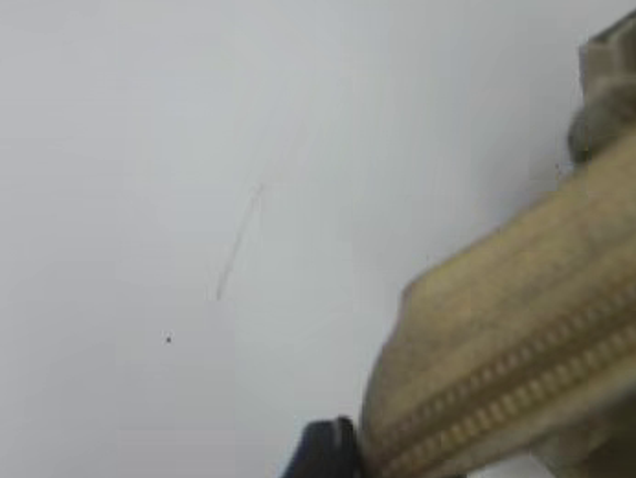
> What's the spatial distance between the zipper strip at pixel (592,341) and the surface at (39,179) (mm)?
The distance is about 298 mm.
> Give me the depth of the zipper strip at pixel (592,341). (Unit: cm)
I'd say 9.1 cm.
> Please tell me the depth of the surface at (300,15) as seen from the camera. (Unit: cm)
39.2 cm from the camera.
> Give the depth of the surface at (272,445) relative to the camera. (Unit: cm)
Estimated at 28.8 cm.
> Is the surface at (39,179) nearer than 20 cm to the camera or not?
no
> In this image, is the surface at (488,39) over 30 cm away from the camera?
yes
